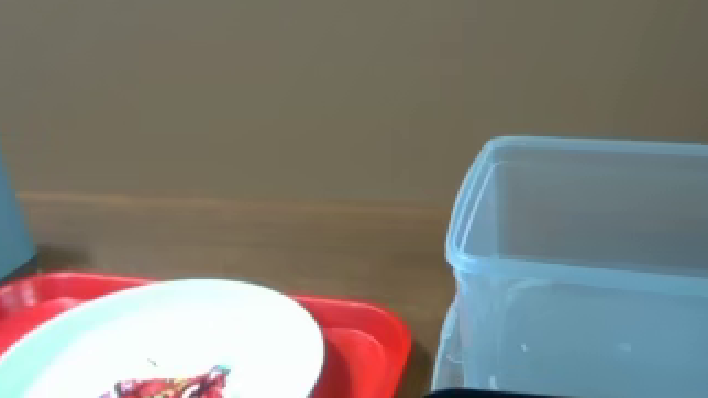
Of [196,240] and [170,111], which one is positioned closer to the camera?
[196,240]

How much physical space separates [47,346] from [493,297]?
0.896ft

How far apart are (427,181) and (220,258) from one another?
19.0 cm

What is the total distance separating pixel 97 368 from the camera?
17.02 inches

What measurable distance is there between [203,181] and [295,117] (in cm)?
11.6

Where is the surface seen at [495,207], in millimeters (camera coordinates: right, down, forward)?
(91, 6, 449)

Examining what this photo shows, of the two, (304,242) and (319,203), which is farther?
(319,203)

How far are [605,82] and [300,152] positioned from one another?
0.882 feet

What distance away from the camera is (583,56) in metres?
0.556

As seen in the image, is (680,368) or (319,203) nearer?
(680,368)

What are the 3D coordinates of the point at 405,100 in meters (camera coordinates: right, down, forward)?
(0.045, -0.083, 0.605)

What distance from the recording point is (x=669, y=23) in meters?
0.531

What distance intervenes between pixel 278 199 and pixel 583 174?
1.000 feet

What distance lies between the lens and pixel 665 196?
44.7 centimetres

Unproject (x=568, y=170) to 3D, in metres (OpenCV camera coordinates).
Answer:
(0.140, -0.018, 0.455)

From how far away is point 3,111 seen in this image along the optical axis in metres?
0.706

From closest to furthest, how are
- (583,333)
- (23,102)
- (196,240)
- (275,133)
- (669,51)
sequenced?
(583,333) → (669,51) → (196,240) → (275,133) → (23,102)

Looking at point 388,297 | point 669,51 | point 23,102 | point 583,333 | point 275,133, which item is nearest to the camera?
point 583,333

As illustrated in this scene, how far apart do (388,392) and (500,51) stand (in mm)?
310

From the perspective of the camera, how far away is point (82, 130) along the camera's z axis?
0.694 metres

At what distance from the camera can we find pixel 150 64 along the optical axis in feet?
2.131

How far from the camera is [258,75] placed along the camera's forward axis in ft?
2.064

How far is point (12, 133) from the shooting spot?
2.344 ft
